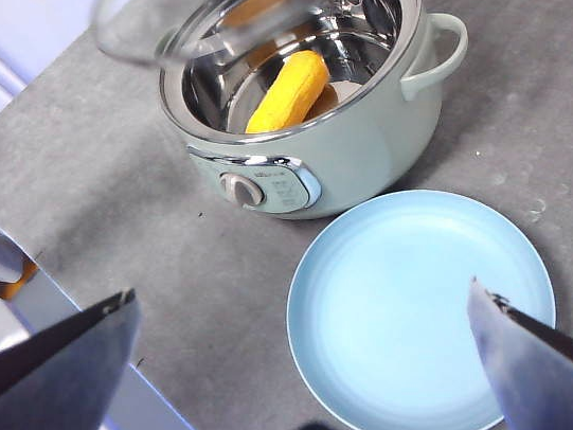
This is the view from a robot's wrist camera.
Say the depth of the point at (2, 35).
approx. 51.1 inches
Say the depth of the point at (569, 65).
approx. 17.6 inches
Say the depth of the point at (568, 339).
approx. 3.9 inches
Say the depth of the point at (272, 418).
approx. 15.0 inches
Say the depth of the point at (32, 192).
approx. 25.6 inches
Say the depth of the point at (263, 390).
approx. 15.5 inches
